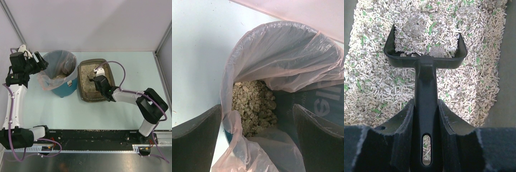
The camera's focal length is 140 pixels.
**ok so the scoop seen at (425, 71) and the point at (498, 68), which one is further away from the camera in this shot**
point at (498, 68)

**ok so the point at (514, 99) and the point at (376, 90), which one is further away from the camera in this shot**
point at (376, 90)

**ok so the point at (481, 52) and the point at (498, 160), which one is further away from the camera in this shot**
point at (481, 52)

**please estimate depth for the point at (497, 35)
Report lengths in cm. Leave out the unit.**
22.1

**distance the point at (409, 85) and the scoop seen at (425, 71)
Report lengths in cm. Leave out the unit.**
6.4

**Measure the point at (514, 99) to the point at (376, 90), straight line. Report lengths in cm. Leave out the unit.**
17.8

